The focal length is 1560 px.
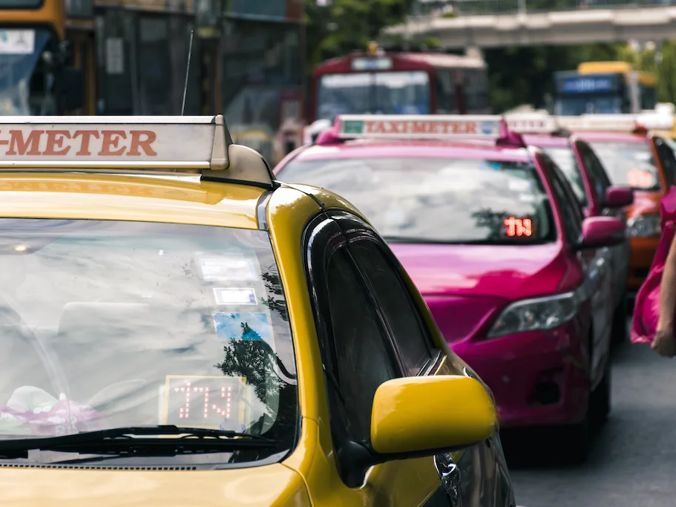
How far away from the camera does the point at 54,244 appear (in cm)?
312

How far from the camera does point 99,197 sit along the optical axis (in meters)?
3.20

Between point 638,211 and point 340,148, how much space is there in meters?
6.54

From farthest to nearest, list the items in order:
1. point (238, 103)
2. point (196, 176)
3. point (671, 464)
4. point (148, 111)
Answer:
point (238, 103), point (148, 111), point (671, 464), point (196, 176)

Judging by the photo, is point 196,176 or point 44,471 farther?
point 196,176

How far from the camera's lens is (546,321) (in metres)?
7.15

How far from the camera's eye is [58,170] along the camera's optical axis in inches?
138

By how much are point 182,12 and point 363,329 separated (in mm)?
14373

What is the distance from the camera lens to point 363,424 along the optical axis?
10.4 ft

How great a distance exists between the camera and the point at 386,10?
2190 inches

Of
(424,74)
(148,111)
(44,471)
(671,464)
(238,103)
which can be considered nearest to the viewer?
(44,471)

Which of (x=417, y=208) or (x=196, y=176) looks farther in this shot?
(x=417, y=208)

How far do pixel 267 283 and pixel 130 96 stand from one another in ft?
44.6

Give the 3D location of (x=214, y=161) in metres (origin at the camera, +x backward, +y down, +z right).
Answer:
(-3.37, -0.20, -0.27)

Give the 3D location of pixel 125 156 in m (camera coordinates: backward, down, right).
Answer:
(-3.45, -0.22, -0.47)

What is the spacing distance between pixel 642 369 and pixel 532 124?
431 cm

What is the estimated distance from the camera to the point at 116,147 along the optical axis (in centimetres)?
347

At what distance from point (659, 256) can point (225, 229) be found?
3078 mm

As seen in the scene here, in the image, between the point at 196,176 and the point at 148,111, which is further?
the point at 148,111

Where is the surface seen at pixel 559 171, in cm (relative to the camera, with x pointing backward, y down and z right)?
(-907, -48, 129)

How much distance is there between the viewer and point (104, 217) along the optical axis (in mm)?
3130

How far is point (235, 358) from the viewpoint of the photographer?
2943mm

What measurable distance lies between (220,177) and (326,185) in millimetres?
4667
